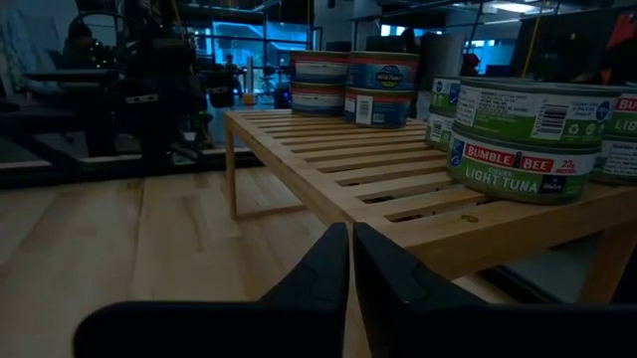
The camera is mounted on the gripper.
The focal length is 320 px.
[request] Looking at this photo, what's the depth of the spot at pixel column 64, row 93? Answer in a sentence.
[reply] The spot at pixel column 64, row 93 sits 99.4 cm from the camera.
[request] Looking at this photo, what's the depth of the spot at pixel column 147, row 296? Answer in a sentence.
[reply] The spot at pixel column 147, row 296 sits 33.0 cm from the camera.
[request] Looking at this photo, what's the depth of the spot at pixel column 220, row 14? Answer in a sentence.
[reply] The spot at pixel column 220, row 14 sits 378.1 cm from the camera.
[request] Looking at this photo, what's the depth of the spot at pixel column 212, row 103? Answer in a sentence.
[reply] The spot at pixel column 212, row 103 sits 58.5 cm from the camera.
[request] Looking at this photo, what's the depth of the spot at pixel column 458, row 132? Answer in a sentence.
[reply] The spot at pixel column 458, row 132 sits 20.1 cm from the camera.
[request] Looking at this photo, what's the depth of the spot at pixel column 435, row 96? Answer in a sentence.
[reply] The spot at pixel column 435, row 96 sits 28.8 cm from the camera.
